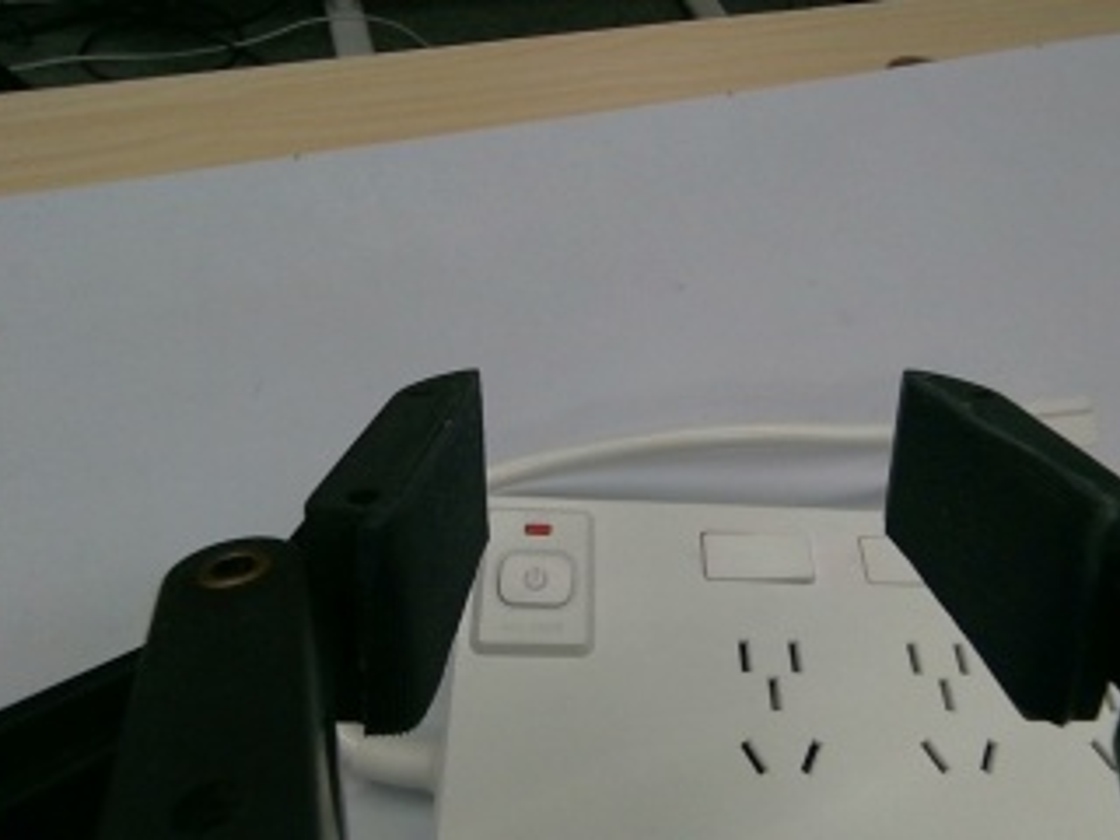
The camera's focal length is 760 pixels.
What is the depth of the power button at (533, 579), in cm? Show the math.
Physical span ≈ 1.8 cm
Edge pixels: (498, 579), (572, 579)
Span in pixels = 572 - 498 = 74 px
Distance from the camera = focal length * physical span / span in pixels = 760 * 1.8 / 74 = 18.5 cm
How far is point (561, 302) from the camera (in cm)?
27.9
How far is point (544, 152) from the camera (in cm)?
32.6
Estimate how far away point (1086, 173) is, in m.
0.362
